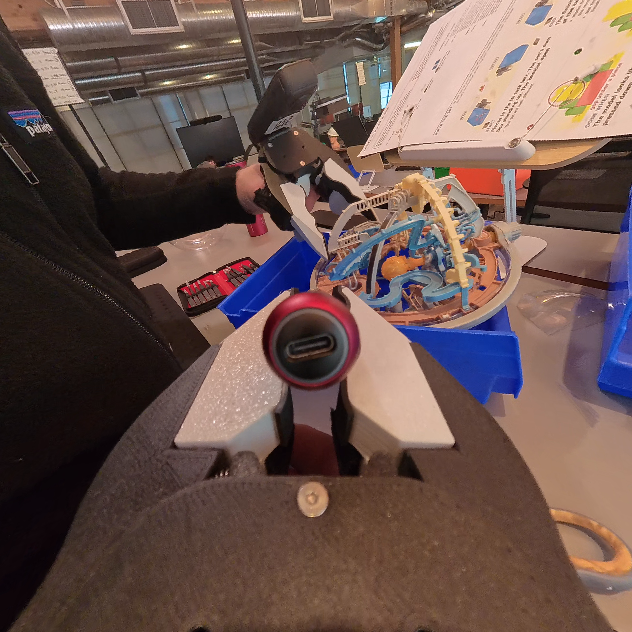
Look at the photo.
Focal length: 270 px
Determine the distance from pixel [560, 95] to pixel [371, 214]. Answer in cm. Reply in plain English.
Best guess: 23.9 cm.
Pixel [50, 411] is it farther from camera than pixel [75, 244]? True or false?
False
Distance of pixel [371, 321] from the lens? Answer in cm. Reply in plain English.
10.5 cm, roughly.
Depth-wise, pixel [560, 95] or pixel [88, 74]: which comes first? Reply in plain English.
It looks like pixel [560, 95] is nearer.
